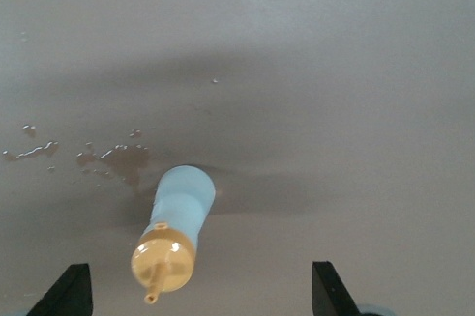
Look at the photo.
Q1. Give me the width of the bottle @ 163,255, please.
A1. Around 4.8cm

Q2. For this image, determine the depth of the bottle @ 163,255.
A2. Around 31.5cm

